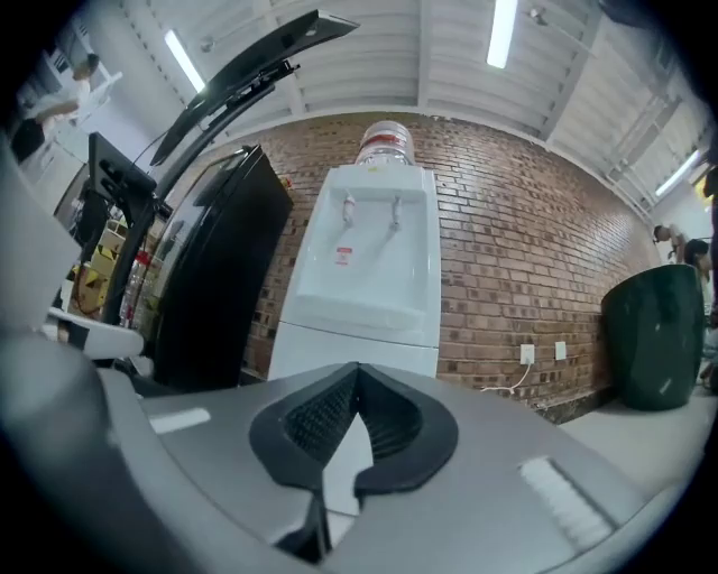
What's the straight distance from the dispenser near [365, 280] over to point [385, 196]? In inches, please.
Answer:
Around 8.5in, point to point.
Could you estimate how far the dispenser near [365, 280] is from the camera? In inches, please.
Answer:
It's roughly 13.4in from the lens.
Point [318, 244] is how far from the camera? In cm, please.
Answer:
That's 36.4cm.
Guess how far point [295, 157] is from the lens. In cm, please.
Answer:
I'd estimate 109.6cm.
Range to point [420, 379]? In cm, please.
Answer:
Approximately 8.2cm.
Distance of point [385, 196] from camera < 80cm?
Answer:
Yes
